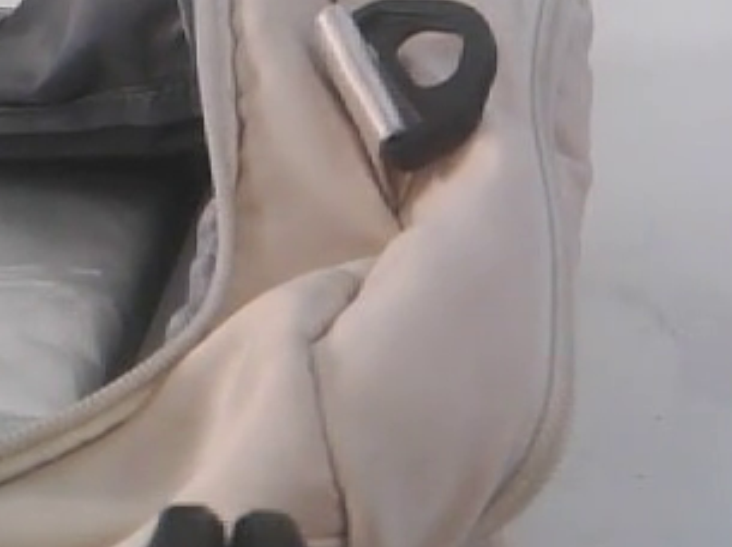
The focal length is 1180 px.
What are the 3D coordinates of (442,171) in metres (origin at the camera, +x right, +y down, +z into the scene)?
(0.013, -0.018, 0.213)

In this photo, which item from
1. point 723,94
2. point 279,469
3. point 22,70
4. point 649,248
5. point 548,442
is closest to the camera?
point 279,469

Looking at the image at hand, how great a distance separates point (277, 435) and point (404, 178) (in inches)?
2.97

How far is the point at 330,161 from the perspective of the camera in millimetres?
225

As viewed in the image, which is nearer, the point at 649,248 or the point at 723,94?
the point at 649,248

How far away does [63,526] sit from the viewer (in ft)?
0.574

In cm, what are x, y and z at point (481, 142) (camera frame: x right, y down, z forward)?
(2.0, -2.3, 21.2)

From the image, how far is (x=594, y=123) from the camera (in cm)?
50.6

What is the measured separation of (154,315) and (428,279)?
12.5 centimetres

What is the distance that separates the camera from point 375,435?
0.533 feet

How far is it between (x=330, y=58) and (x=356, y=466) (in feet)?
0.329

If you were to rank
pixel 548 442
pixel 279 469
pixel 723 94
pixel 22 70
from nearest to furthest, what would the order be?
pixel 279 469, pixel 548 442, pixel 22 70, pixel 723 94

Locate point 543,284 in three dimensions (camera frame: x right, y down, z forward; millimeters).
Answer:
(29, 2, 201)

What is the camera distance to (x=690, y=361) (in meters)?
0.383

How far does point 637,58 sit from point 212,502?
438 millimetres

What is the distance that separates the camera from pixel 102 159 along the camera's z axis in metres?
0.338

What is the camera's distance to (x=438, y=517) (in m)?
0.170

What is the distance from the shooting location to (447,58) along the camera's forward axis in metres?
0.225

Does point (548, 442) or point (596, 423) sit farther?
point (596, 423)

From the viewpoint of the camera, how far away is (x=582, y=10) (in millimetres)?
282

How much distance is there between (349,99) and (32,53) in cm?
14.6

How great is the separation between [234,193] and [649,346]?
20.5cm

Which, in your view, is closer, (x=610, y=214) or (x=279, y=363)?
(x=279, y=363)
